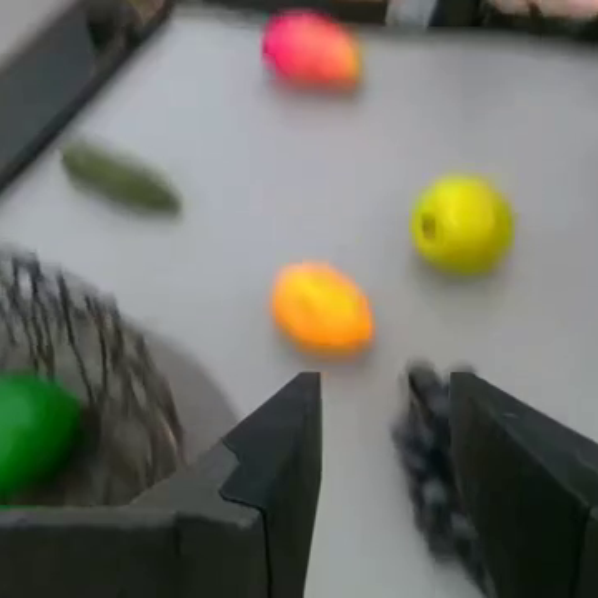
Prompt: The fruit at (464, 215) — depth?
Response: roughly 14.7 inches

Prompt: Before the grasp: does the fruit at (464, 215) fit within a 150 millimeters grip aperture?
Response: yes

